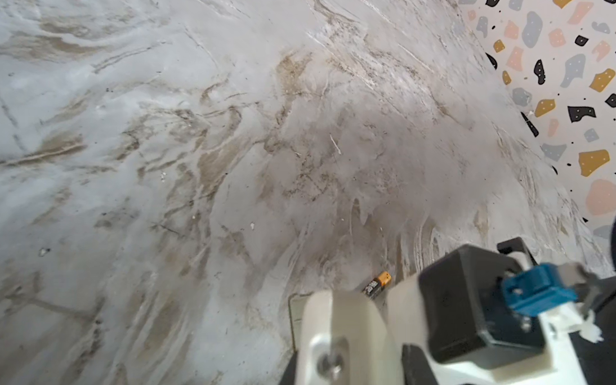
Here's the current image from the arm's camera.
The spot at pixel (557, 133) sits 65.9 cm from the camera.
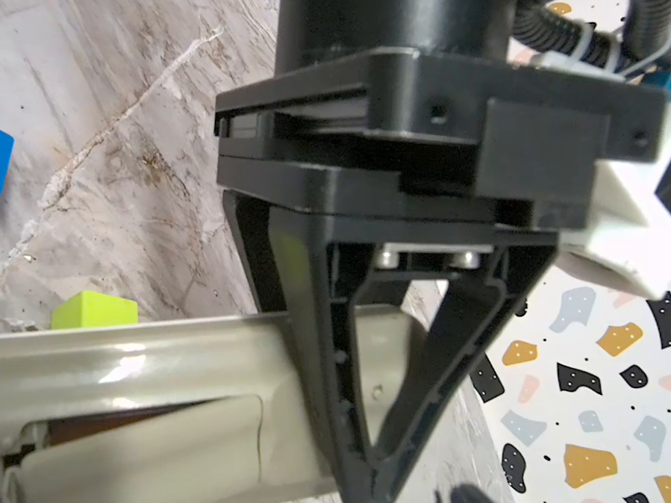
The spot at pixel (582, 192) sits 10.4 cm from the camera.
